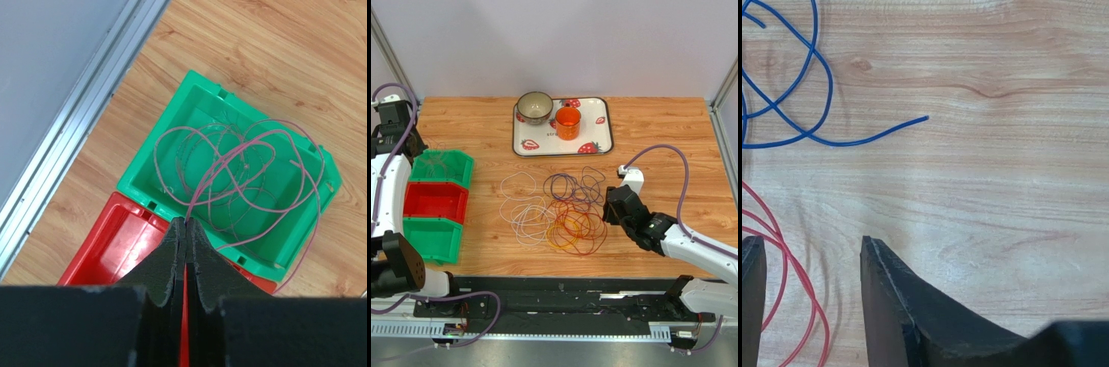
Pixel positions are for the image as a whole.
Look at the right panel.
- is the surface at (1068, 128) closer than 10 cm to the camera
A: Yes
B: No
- B
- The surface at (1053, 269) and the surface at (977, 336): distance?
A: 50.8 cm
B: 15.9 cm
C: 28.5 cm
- B
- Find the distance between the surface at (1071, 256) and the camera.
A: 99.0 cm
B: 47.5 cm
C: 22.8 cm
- C
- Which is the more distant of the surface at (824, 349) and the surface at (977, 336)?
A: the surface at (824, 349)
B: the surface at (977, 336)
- A
